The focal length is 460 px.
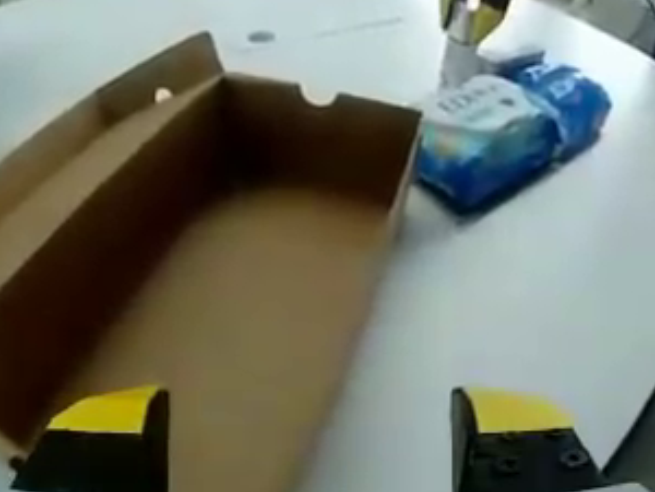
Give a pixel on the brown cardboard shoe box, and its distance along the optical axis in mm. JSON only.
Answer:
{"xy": [180, 289], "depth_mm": 294}

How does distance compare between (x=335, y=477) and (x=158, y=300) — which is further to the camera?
(x=158, y=300)

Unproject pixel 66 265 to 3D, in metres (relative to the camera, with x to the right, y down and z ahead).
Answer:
(-0.138, 0.013, 0.218)

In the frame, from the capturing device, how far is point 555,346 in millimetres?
284

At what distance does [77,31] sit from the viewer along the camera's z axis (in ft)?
1.97

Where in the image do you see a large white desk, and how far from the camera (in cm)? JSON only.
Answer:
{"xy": [540, 280], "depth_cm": 32.2}

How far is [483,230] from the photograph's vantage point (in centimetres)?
35.5

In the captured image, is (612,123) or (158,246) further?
(612,123)

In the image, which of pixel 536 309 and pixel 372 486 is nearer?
pixel 372 486

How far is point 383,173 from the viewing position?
335 millimetres

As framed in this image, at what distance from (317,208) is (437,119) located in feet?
0.39

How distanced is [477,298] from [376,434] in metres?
0.12

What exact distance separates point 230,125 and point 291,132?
4.9 centimetres

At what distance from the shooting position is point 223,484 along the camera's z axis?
0.21m

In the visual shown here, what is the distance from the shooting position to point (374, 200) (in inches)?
13.93

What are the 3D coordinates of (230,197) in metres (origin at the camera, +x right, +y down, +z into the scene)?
(-0.076, -0.037, 0.357)

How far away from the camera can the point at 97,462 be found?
0.251ft

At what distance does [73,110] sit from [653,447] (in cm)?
53.6

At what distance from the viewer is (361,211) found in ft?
1.17
